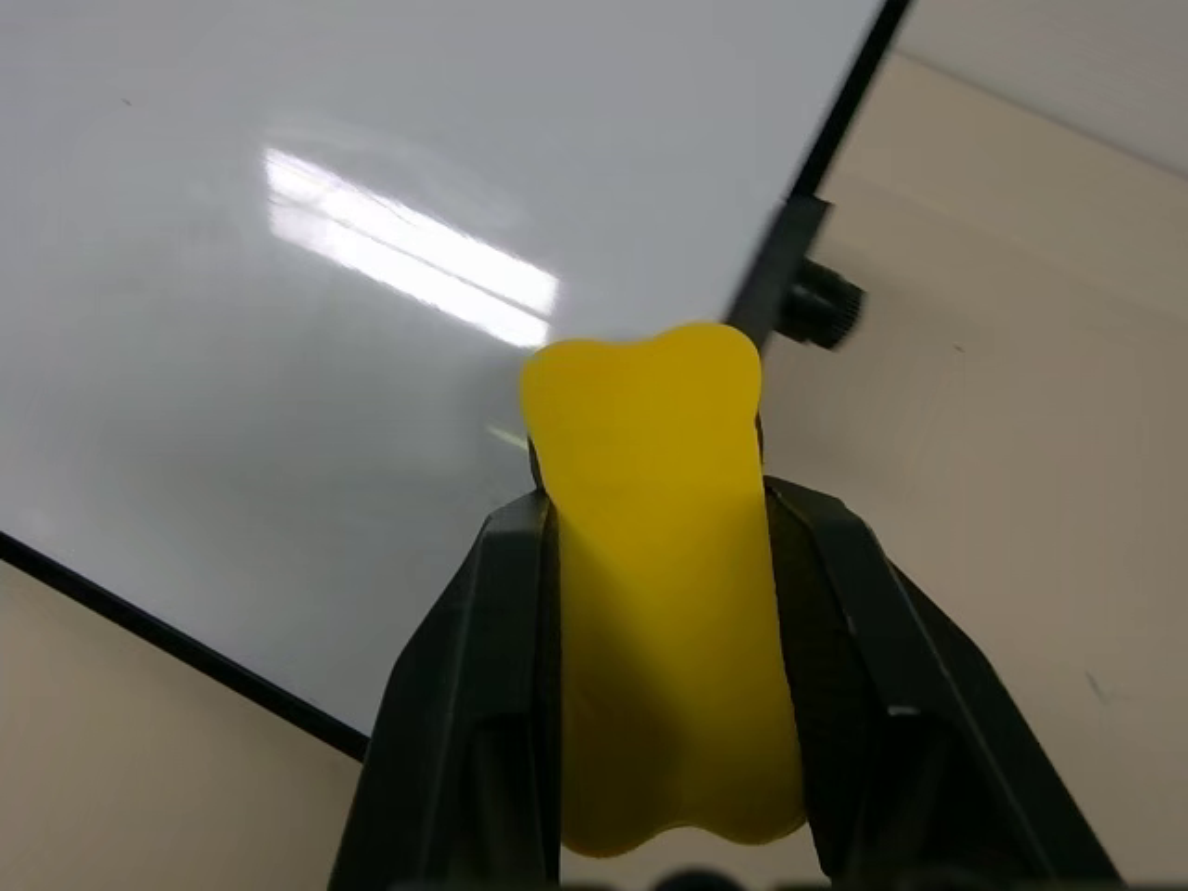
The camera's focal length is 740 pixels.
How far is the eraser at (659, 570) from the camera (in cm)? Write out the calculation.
Physical size ≈ 5.9 cm
Endpoints: (638, 343), (684, 827)
Apparent size = √((684 - 638)² + (827 - 343)²) = 486 px
Depth = focal length × physical size / apparent size = 740 × 5.9 / 486 = 9.0 cm
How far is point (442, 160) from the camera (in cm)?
11.3
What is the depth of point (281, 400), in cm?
11.0
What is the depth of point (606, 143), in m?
0.113
